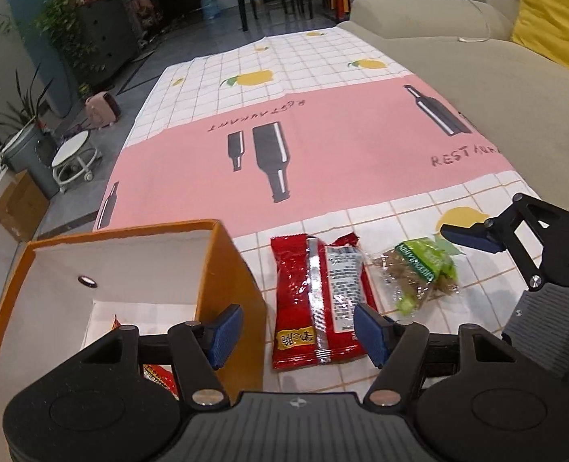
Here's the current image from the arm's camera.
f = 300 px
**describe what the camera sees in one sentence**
A black gripper is over a table with a pink and white tiled-pattern tablecloth, with snack-style packets and an open box on it and a beige sofa behind.

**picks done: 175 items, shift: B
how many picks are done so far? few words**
175 items

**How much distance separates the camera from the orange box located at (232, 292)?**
17.6 cm.

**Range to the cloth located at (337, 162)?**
35.8 cm.

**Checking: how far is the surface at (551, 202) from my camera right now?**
26.4 cm.

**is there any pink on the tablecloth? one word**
Yes

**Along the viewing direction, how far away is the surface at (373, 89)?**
46.5 cm.

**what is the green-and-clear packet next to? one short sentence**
It is next to the red packet on the table.

